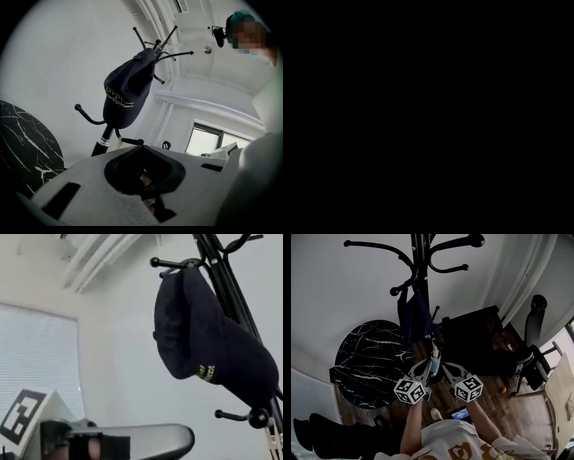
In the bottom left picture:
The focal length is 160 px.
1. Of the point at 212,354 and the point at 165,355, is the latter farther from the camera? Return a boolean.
True
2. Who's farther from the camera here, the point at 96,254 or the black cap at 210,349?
The point at 96,254
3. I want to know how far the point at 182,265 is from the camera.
31.5 centimeters
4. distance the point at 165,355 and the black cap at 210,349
7.1 centimeters
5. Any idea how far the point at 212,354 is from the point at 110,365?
170.5 centimeters
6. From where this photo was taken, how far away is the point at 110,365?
183.8 centimeters
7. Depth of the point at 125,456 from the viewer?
11.0 centimeters
